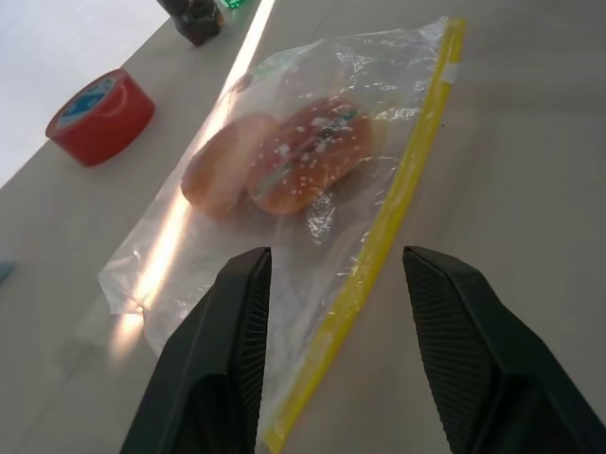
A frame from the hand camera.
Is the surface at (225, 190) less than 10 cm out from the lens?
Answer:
No
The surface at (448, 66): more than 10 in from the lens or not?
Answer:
No
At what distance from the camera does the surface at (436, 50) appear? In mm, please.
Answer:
Approximately 220 mm
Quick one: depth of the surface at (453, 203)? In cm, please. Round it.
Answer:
Approximately 18 cm
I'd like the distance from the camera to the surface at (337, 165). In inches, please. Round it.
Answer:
Approximately 8 in
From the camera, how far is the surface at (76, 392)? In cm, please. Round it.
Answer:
Approximately 22 cm
